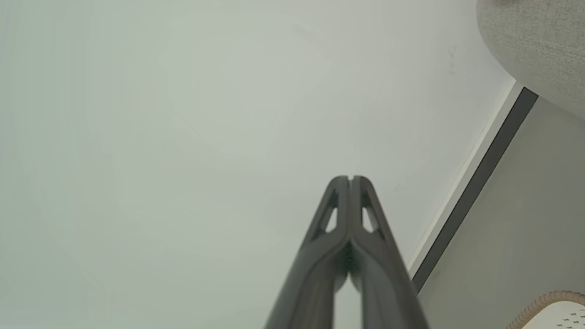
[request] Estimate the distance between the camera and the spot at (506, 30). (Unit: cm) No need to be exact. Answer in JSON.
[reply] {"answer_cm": 29}
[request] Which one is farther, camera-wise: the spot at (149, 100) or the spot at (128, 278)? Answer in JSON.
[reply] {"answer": "spot at (128, 278)"}
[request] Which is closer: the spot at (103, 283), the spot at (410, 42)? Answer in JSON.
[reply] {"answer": "spot at (410, 42)"}
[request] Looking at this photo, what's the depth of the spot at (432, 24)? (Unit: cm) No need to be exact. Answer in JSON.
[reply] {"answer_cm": 58}
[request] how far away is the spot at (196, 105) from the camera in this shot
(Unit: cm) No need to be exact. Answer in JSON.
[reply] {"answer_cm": 68}
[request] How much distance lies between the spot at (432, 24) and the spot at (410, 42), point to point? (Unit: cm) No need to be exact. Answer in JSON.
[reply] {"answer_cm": 5}
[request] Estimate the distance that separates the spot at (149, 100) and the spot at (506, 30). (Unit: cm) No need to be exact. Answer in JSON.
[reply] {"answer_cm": 59}
